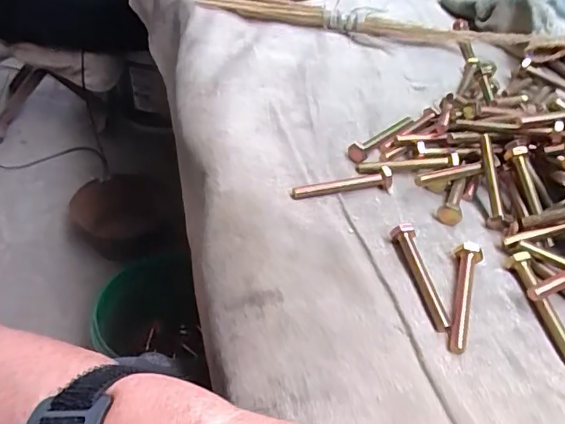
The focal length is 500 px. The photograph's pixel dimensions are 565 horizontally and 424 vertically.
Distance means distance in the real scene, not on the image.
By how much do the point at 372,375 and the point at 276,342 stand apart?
0.048 meters

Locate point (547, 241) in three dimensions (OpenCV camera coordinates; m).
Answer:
(0.158, 0.018, 0.296)

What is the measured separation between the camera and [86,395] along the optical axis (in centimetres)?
19.3

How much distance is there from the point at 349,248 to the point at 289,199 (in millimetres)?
52

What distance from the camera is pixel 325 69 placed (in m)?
0.426

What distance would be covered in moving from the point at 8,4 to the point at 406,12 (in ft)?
3.310

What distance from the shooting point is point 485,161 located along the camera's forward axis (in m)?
0.330

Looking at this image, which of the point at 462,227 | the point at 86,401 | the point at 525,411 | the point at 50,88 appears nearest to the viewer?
the point at 86,401

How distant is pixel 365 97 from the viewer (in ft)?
1.323

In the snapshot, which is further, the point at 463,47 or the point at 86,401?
the point at 463,47

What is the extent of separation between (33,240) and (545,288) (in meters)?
0.892

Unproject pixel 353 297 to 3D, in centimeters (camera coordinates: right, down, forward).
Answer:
(3.7, 4.5, 26.1)

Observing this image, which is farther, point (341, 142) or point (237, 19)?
point (237, 19)

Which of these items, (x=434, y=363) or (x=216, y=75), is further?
(x=216, y=75)

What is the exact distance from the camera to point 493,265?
28.8cm

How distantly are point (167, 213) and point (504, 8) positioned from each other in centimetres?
63.7

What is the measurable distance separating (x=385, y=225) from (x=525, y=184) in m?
0.098

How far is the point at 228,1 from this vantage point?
0.489 meters

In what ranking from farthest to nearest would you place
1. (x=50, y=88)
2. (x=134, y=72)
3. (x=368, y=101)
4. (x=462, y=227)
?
(x=50, y=88) → (x=134, y=72) → (x=368, y=101) → (x=462, y=227)

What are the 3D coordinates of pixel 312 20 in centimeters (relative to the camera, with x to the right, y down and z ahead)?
(2.9, -18.4, 47.7)

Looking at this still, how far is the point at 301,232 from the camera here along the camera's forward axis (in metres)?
0.290

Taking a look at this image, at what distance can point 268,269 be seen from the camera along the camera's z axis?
0.272 meters

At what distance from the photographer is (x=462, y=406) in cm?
22.7
